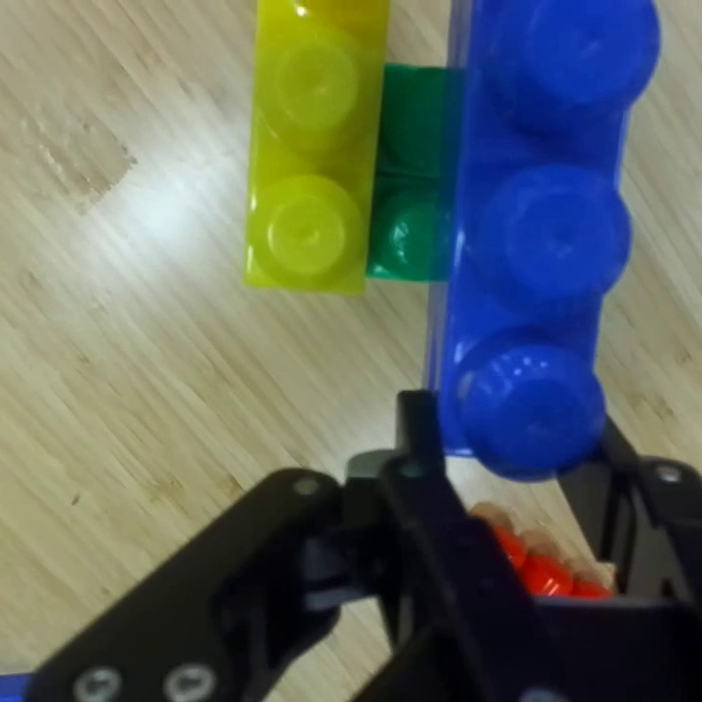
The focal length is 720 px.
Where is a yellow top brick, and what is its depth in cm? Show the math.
Position in the image: (319, 35)
Edges: (252, 140), (375, 147)
Size in the image = √((375 − 252)² + (147 − 140)²) = 123 px
True size ≈ 2.9 cm
Depth = focal length × true size / size in the image = 720 × 2.9 / 123 = 17.0 cm
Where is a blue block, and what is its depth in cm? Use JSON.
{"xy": [553, 57], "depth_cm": 11.7}
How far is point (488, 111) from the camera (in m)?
0.131
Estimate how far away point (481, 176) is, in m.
0.134
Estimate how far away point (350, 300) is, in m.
0.357
